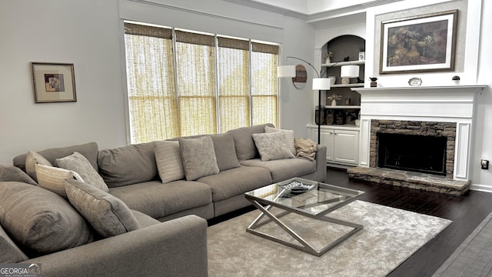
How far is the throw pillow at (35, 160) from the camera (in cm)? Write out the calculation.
Opposite edges: (30, 151), (37, 181)
Real size: about 25.3 cm
Apparent size = sqrt((37 - 30)^2 + (181 - 151)^2) = 31 px
Focal length: about 330 px
Depth = focal length * real size / apparent size = 330 * 25.3 / 31 = 269.3 cm
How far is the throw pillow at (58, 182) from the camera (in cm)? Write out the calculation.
Opposite edges: (35, 170), (84, 181)
Real size: about 32.0 cm
Apparent size = sqrt((84 - 35)^2 + (181 - 170)^2) = 50 px
Depth = focal length * real size / apparent size = 330 * 32.0 / 50 = 211.2 cm
